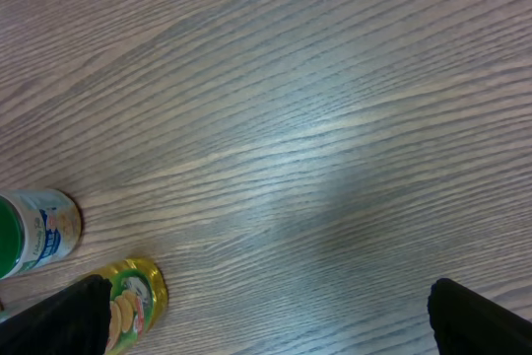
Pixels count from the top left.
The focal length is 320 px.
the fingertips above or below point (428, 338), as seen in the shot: Above.
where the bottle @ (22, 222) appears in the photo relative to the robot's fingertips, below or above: Above.
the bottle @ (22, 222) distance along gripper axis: 12.2 cm.
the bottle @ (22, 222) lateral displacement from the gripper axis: Left 18.6 cm.
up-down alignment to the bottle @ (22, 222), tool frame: Down 5.5 cm.
